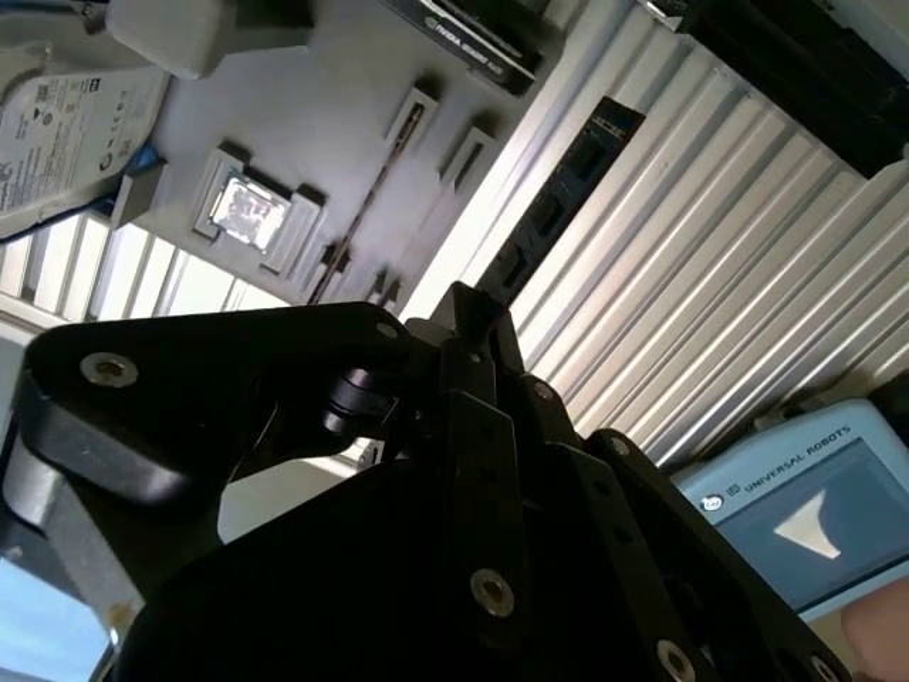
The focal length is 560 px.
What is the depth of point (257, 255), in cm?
33.6
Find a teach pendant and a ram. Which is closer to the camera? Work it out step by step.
Teach pendant: at (796, 512), depth ≈ 41.6 cm
Ram: at (568, 185), depth ≈ 13.7 cm
Depths: 13.7 < 41.6
Closer: ram
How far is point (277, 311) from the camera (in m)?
0.099
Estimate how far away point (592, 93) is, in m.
0.305
